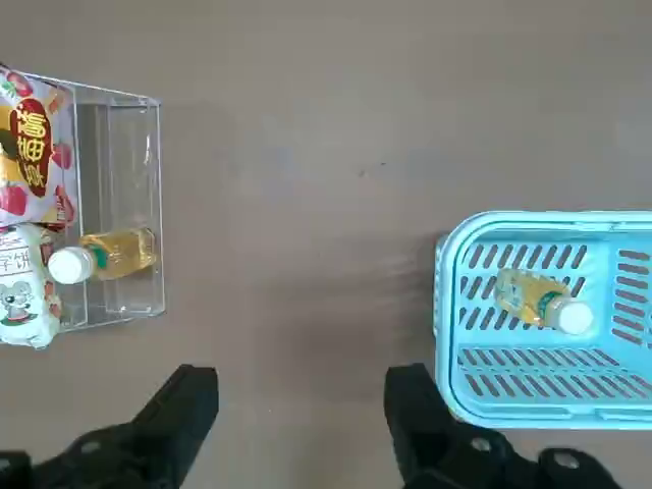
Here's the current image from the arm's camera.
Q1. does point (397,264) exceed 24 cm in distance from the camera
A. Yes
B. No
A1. A.

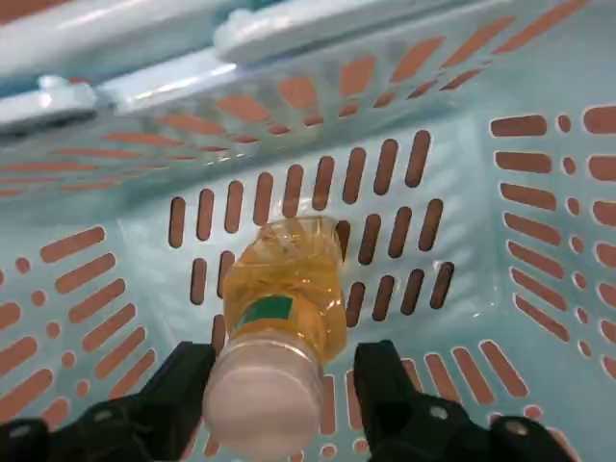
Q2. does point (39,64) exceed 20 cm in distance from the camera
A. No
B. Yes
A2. A.

